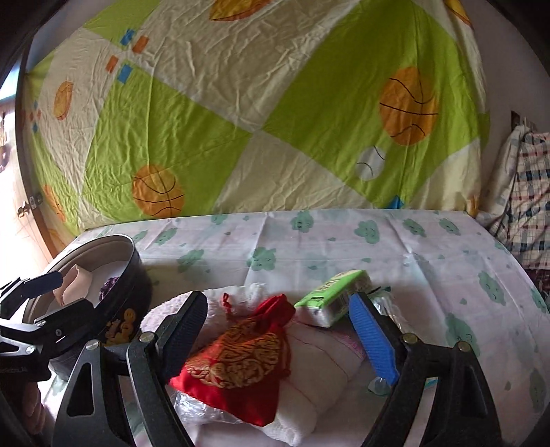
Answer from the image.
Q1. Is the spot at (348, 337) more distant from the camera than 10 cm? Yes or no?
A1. yes

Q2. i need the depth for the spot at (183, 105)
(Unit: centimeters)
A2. approx. 30.4 cm

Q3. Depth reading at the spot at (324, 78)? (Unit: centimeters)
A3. approx. 27.9 cm

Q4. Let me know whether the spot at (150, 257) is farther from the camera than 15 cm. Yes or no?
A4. yes

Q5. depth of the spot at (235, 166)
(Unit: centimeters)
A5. approx. 39.1 cm

